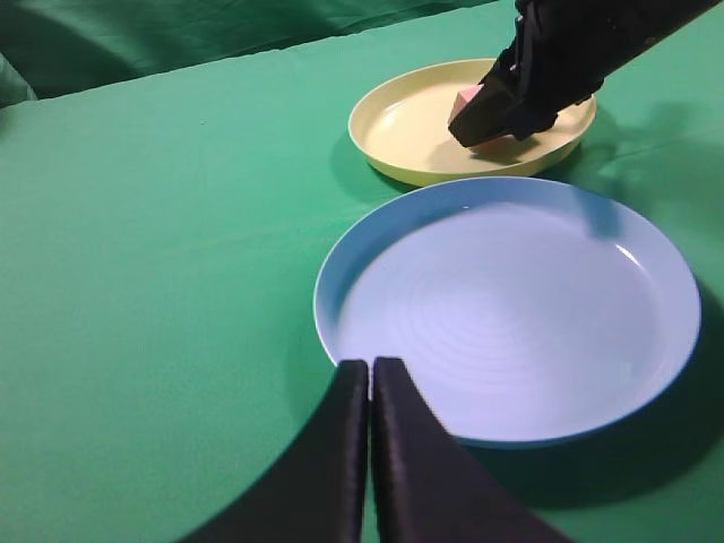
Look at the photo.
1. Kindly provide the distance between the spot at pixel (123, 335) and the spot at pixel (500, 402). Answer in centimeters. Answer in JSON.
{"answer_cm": 22.8}
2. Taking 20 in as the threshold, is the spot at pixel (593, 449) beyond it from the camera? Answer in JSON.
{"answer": false}
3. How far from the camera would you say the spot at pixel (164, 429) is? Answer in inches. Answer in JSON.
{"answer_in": 11.3}
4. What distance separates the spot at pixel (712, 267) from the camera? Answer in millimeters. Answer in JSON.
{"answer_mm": 318}
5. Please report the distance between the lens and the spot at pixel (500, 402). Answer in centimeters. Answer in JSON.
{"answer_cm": 26.6}
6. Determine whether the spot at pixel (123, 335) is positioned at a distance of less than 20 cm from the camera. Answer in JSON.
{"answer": false}
